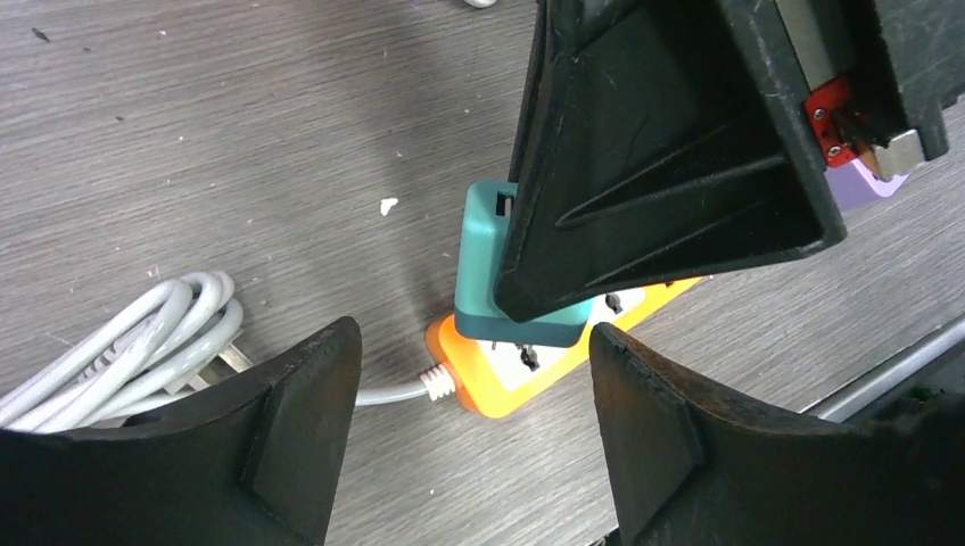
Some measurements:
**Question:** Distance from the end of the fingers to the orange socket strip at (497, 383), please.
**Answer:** Distance is 6.6 centimeters.

